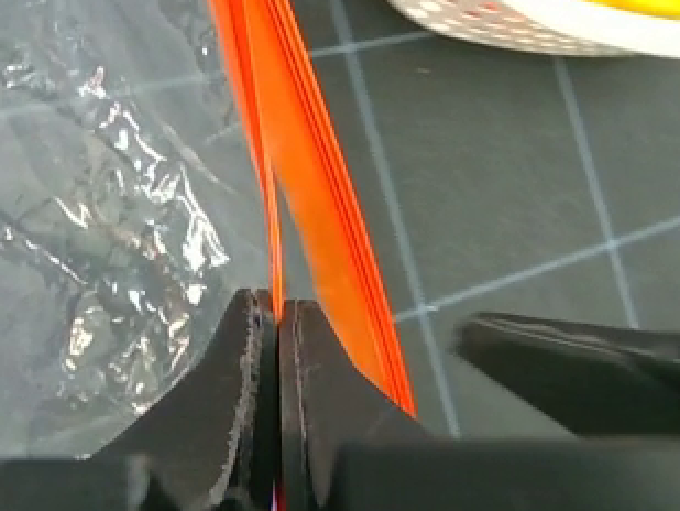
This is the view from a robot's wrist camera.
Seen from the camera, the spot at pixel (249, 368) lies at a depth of 10.7 cm.
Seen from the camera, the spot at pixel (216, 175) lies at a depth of 31.2 cm.
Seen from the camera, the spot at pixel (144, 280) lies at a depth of 29.8 cm.
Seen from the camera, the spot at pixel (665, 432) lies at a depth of 18.5 cm.
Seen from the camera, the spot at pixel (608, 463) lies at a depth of 3.5 cm.
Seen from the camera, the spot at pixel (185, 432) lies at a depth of 8.7 cm.
